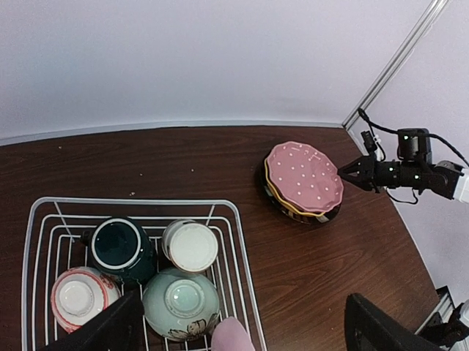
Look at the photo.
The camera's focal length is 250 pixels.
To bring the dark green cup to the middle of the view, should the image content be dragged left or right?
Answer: right
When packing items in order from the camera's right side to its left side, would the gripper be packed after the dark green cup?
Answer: no
